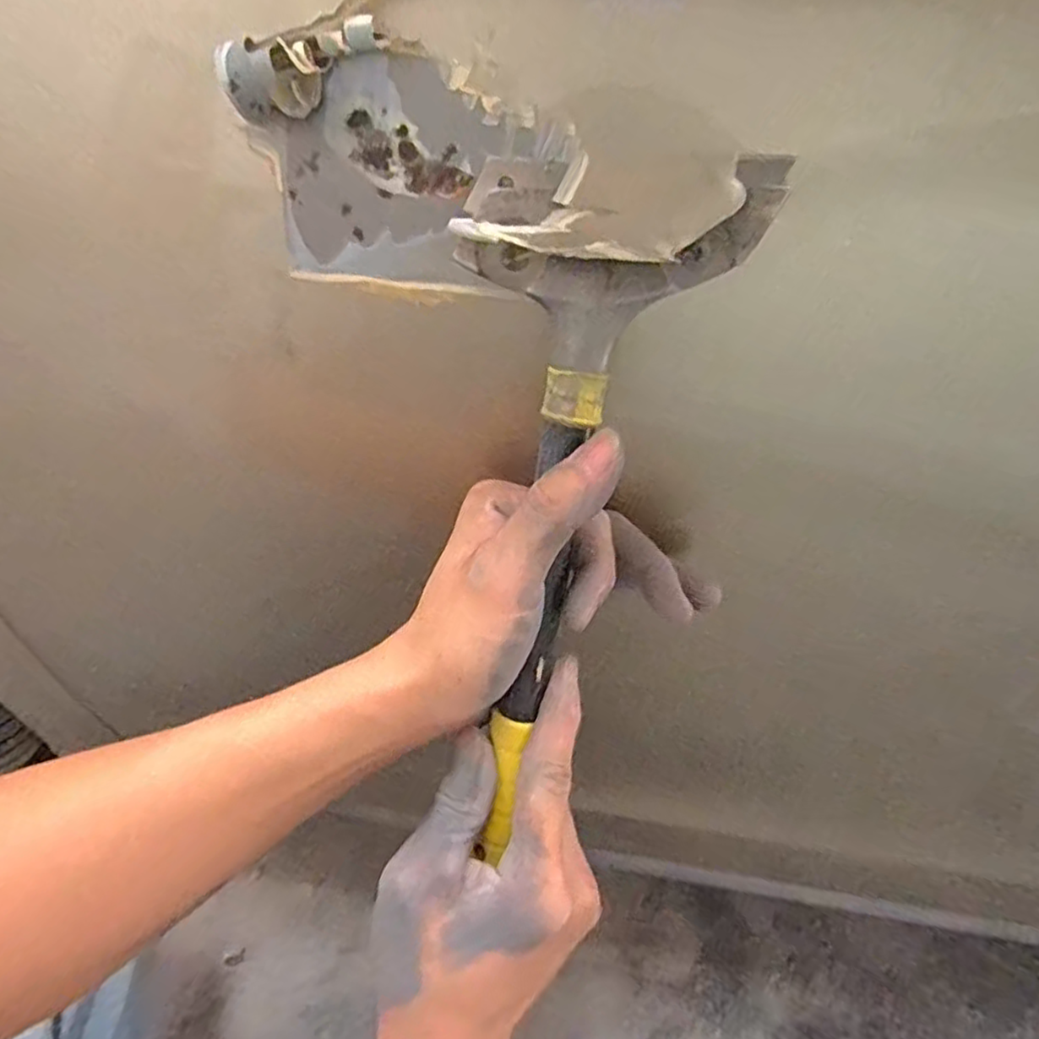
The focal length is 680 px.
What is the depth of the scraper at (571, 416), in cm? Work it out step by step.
Endpoints: (776, 157), (477, 858)
Real size ≈ 28.5 cm
Size in pixels = √((776 − 477)² + (858 − 157)²) = 762 px
Depth = focal length × real size / size in pixels = 680 × 28.5 / 762 = 25.4 cm
